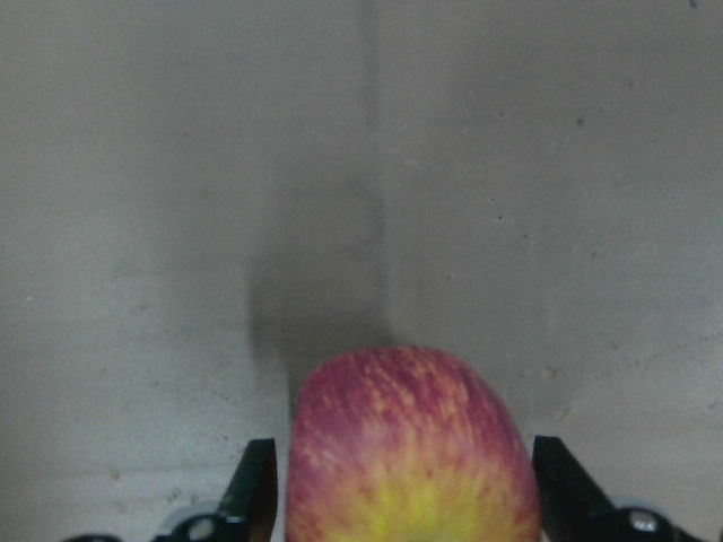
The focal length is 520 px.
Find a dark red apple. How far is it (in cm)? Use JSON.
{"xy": [410, 454], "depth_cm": 10.2}
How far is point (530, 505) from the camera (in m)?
0.107
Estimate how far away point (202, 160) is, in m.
0.152
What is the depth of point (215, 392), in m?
0.161
